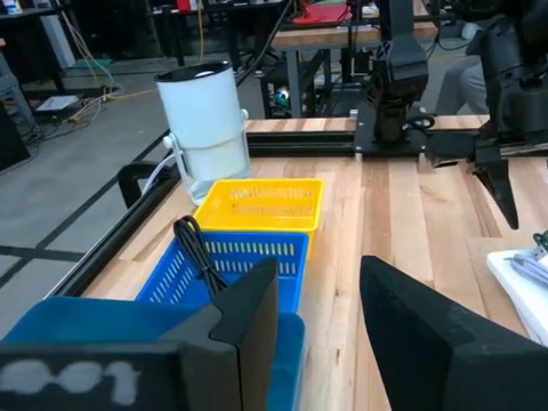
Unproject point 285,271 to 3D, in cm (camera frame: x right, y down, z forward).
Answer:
(1.4, 7.5, 42.4)

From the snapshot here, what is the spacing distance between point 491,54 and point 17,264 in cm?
230.6

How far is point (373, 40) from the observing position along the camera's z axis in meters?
1.769

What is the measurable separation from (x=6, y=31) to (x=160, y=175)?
4517 mm

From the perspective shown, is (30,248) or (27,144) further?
(27,144)

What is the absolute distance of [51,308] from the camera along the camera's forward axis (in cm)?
34.9

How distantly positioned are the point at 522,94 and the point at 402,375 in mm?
329

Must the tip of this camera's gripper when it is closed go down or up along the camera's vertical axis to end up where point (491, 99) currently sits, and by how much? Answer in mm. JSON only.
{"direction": "up", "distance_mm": 129}

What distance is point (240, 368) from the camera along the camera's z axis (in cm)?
5.4

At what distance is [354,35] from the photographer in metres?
1.801

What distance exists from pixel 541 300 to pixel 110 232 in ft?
1.702

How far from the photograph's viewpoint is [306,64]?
2509mm

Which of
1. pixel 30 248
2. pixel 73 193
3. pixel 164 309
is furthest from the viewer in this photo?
pixel 73 193

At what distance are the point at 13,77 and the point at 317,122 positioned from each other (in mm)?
3635

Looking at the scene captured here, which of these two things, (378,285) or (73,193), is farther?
(73,193)

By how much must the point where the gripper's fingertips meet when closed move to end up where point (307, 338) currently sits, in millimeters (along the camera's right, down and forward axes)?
(18, 109, 248)

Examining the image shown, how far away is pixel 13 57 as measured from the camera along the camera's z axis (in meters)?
4.197

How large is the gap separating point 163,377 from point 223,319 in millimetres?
33

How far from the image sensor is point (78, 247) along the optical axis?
204.1 centimetres

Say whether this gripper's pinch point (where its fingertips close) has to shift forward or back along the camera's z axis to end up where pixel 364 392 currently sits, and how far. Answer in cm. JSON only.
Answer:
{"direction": "forward", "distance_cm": 19.5}

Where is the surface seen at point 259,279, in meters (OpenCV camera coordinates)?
(-0.003, 0.017, 0.088)

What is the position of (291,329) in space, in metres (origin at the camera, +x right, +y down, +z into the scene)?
(0.015, 0.102, 0.303)

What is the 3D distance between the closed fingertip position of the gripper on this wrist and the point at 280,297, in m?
0.306

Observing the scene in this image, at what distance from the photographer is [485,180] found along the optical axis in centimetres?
38.6

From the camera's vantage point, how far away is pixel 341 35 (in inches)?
72.26

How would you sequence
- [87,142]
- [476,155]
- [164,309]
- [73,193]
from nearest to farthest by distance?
[164,309] < [476,155] < [73,193] < [87,142]
